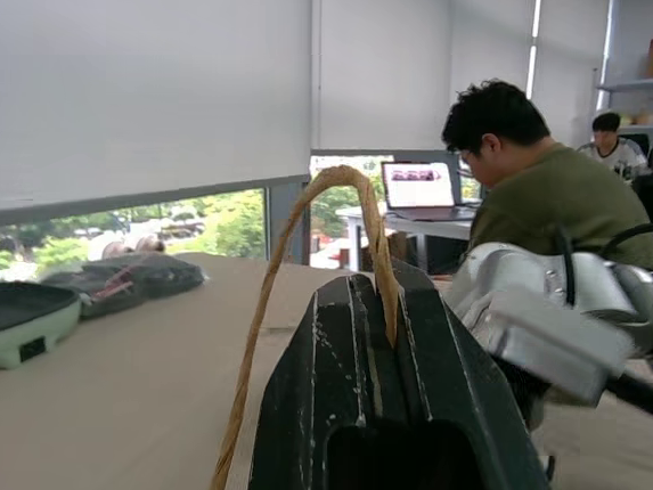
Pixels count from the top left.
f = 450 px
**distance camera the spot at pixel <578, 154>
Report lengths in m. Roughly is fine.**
0.93 m

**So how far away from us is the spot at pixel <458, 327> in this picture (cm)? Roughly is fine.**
7 cm

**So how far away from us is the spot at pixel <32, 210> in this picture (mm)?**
789 mm

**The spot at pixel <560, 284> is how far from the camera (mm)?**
253 mm

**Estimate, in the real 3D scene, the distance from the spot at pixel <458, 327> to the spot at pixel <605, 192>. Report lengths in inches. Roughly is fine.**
38 in

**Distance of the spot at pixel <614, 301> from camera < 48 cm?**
yes

